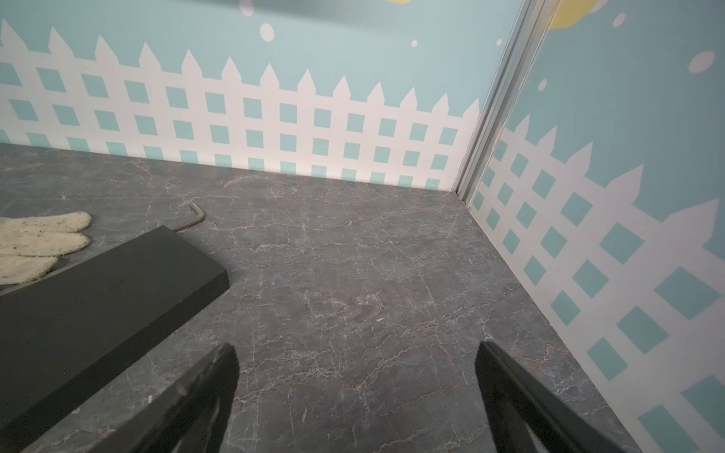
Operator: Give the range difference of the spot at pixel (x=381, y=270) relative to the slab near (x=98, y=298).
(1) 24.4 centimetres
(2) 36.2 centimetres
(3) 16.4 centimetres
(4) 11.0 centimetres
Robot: (4) 11.0 centimetres
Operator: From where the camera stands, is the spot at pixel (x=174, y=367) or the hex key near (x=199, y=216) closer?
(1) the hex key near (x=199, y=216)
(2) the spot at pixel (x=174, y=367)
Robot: (2) the spot at pixel (x=174, y=367)
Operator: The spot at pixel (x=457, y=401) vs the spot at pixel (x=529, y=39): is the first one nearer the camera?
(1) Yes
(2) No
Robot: (1) Yes
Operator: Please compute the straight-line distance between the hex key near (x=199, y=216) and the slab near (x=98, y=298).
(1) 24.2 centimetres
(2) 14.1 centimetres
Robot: (2) 14.1 centimetres
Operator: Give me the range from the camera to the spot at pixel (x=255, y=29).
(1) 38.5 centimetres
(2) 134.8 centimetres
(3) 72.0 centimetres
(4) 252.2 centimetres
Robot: (1) 38.5 centimetres
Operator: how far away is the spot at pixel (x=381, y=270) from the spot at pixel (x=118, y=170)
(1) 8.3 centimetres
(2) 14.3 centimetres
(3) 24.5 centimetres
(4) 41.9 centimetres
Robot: (4) 41.9 centimetres
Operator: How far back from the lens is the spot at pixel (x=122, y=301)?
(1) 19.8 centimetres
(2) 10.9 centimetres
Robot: (1) 19.8 centimetres
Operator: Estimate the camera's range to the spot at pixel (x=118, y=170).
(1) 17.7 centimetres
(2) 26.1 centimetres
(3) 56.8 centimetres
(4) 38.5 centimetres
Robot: (4) 38.5 centimetres
